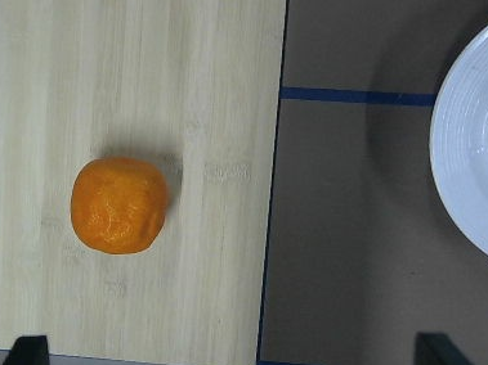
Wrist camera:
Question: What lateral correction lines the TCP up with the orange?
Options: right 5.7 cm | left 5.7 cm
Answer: left 5.7 cm

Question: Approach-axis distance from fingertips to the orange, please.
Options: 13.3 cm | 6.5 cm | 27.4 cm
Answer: 27.4 cm

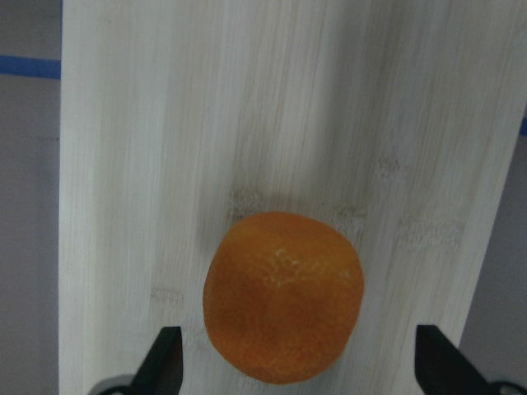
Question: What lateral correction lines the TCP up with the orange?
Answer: left 0.5 cm

